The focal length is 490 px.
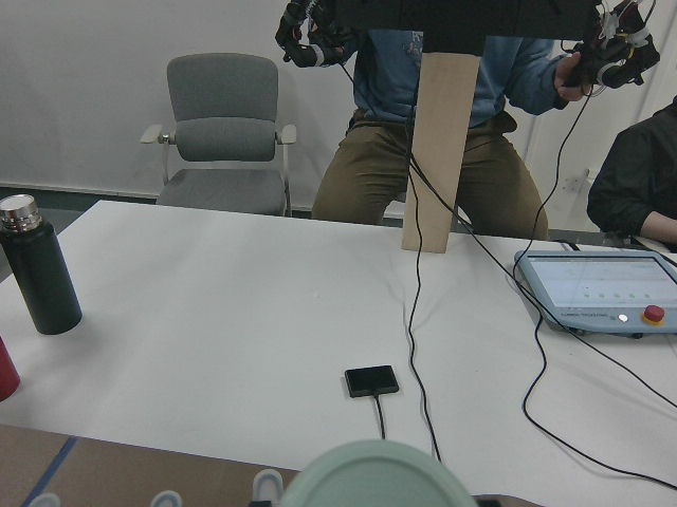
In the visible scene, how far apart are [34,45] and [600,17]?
2.337 m

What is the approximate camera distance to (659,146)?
1335 mm

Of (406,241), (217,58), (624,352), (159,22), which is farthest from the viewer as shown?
(159,22)

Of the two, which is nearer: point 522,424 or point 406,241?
point 522,424

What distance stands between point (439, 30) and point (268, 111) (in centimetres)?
138.3

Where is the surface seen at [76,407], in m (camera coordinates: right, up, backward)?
(-0.362, -0.210, -0.677)

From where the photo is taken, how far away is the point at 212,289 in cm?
90.8

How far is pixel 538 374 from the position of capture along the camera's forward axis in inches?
30.19

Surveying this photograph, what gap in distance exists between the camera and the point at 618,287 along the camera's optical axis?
906 millimetres

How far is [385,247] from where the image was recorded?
105.5 cm

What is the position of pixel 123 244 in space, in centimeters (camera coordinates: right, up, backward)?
(-44.9, 2.3, -102.5)

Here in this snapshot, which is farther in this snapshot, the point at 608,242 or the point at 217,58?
the point at 217,58

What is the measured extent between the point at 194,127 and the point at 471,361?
1.664 m

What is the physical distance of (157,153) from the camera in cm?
244.4

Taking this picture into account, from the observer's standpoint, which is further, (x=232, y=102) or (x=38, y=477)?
(x=232, y=102)

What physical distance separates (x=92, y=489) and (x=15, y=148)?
2.591 metres

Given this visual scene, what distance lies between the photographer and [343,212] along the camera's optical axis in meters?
1.215

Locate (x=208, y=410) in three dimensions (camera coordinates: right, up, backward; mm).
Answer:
(-179, -215, -680)

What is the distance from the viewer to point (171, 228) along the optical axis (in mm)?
1086

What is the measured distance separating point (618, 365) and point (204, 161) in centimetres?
180.4

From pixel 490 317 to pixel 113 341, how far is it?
63.8 centimetres

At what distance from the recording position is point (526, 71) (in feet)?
3.730

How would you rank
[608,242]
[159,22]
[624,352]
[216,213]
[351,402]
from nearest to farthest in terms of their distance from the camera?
[351,402] → [624,352] → [216,213] → [608,242] → [159,22]
